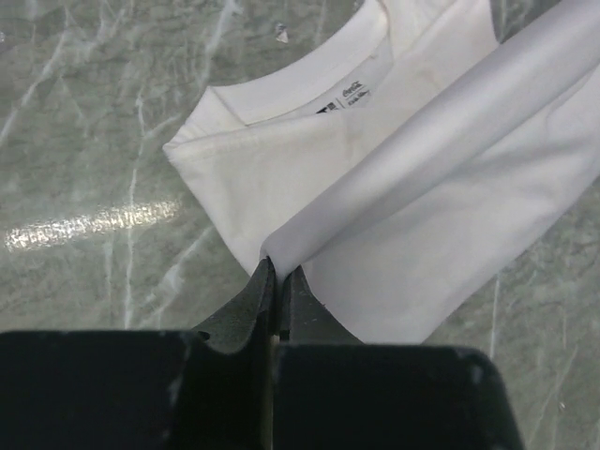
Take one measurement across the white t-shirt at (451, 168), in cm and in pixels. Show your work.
Actual size ≈ 20.1 cm
Edge pixels: (334, 36), (523, 249)
Apparent size = sqrt((523 - 334)^2 + (249 - 36)^2) = 285 px
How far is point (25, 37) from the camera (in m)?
0.224
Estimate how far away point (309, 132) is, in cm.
26.0
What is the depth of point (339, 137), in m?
0.265
